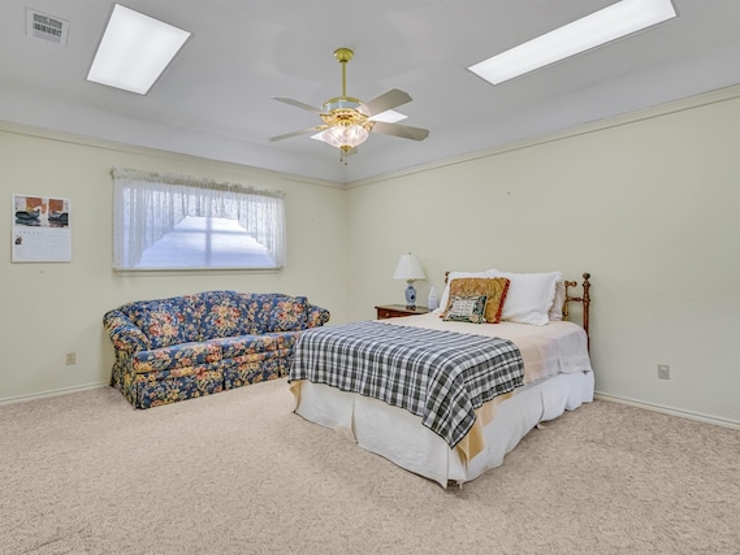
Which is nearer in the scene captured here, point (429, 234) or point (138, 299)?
point (138, 299)

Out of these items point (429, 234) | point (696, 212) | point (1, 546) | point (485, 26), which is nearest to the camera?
point (1, 546)

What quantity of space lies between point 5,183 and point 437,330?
396 centimetres

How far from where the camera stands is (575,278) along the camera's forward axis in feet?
12.3

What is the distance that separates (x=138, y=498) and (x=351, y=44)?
3.06m

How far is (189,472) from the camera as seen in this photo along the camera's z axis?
2277 mm

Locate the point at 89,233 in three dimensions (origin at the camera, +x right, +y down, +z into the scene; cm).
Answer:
(-280, -44, 386)

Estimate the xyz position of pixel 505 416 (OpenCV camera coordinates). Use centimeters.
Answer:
(83, 85, 244)

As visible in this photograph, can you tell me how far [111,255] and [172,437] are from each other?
2.24 meters

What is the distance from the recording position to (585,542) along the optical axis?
1712 millimetres

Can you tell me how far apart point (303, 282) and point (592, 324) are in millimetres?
3584

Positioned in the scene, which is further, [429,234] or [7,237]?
[429,234]

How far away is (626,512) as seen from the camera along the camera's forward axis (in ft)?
6.30

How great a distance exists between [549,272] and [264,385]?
120 inches

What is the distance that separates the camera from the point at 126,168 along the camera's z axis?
4084 mm

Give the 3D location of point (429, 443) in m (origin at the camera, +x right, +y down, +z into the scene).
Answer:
(0.33, 0.93, 2.21)

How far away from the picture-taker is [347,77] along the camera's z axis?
3192 mm

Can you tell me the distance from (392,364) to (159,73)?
2.93 meters

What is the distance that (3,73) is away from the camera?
309cm

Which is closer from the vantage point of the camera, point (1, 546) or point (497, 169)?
point (1, 546)

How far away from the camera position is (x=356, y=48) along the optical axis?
280 centimetres

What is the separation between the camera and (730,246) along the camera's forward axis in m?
2.97

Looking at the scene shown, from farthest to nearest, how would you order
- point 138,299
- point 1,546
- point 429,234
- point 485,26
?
point 429,234 > point 138,299 > point 485,26 > point 1,546
